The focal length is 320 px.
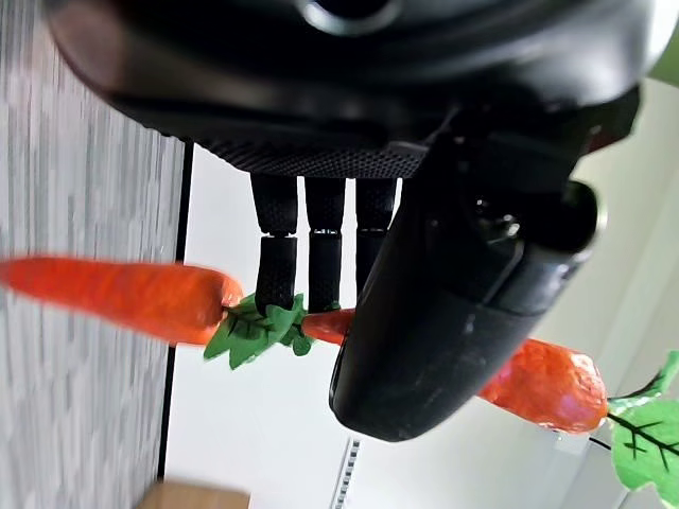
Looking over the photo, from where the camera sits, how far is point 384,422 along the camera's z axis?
83mm

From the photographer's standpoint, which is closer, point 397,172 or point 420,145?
point 420,145

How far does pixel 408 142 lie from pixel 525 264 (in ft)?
0.098

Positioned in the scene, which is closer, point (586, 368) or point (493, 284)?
point (493, 284)

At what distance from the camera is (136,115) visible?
6.5 cm

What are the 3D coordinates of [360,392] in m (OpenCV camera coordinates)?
(0.001, 0.031, 0.081)

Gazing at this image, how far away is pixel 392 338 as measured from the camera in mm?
69

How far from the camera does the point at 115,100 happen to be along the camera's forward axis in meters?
0.063

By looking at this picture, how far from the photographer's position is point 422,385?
0.073 metres

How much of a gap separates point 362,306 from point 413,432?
0.037 metres

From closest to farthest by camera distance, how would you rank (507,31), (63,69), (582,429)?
(507,31), (582,429), (63,69)

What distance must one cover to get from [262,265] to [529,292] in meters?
0.123

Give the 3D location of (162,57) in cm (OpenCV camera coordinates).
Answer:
(-3.1, -3.4, 5.2)

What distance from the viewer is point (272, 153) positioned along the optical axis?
84mm

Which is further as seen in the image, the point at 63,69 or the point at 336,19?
the point at 63,69

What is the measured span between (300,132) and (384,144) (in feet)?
0.052

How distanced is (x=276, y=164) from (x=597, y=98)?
2.94 inches

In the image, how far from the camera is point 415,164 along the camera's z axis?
8.6 centimetres

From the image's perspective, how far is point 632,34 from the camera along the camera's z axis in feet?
0.144

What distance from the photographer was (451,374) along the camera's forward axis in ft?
0.228

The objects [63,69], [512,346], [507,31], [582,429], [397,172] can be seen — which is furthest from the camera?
[63,69]

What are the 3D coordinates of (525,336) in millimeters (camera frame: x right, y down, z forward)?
(34, 14, 65)

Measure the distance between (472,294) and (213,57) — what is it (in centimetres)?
5.8
